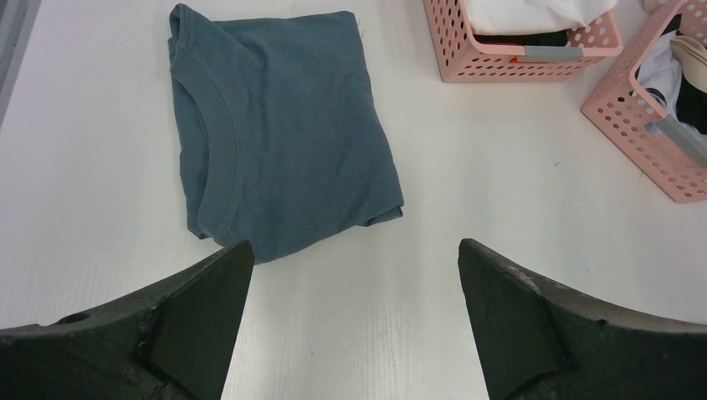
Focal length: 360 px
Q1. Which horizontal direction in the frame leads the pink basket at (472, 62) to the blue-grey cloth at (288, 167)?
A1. Left.

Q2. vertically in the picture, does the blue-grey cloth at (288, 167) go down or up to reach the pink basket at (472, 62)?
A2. Up.

